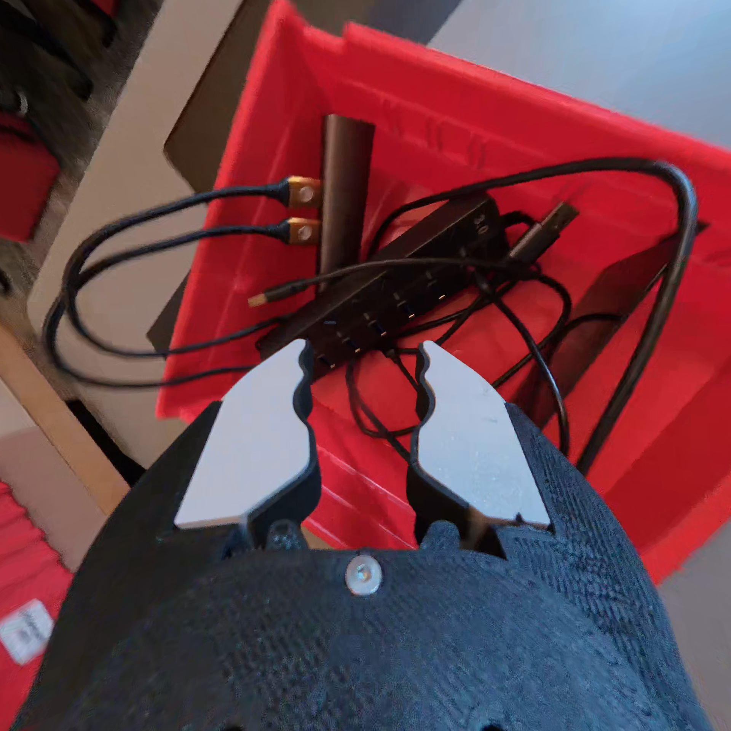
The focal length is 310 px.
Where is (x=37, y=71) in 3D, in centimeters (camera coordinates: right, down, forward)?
(-128.3, -115.1, 120.1)

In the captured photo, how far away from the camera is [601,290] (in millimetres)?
170

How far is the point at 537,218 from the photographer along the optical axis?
0.17 metres

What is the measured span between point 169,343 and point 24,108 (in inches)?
70.30

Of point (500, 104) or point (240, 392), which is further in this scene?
point (500, 104)

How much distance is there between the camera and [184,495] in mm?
66

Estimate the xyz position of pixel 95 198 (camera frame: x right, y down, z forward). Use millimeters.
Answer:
(-269, -166, 305)

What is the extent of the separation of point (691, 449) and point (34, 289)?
608 millimetres

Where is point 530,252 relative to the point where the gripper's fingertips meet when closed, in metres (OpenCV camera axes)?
(0.086, -0.050, 0.014)

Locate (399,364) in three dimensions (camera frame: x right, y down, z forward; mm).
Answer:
(24, 0, 219)

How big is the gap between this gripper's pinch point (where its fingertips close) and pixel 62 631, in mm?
119

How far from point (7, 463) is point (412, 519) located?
449 millimetres

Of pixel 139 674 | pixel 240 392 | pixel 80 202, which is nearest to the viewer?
pixel 139 674

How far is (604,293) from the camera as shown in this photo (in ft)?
0.53

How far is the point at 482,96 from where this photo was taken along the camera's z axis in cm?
11.8

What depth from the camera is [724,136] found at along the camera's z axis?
0.17 meters

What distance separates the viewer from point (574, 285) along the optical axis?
193mm

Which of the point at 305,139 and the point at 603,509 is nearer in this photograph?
the point at 603,509

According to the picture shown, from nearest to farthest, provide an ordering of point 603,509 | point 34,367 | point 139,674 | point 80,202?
point 139,674 → point 603,509 → point 80,202 → point 34,367

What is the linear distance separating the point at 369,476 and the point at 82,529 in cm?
32.9

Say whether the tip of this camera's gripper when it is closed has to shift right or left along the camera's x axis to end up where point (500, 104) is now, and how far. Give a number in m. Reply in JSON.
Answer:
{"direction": "right", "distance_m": 0.052}

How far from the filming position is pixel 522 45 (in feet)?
0.61

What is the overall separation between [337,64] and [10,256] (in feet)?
7.09

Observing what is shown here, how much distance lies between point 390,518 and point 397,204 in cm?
21.2

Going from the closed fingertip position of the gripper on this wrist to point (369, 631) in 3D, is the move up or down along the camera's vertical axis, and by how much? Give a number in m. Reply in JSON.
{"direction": "down", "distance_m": 0.047}

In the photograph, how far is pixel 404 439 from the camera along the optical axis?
9.70 inches

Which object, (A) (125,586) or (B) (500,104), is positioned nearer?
(A) (125,586)
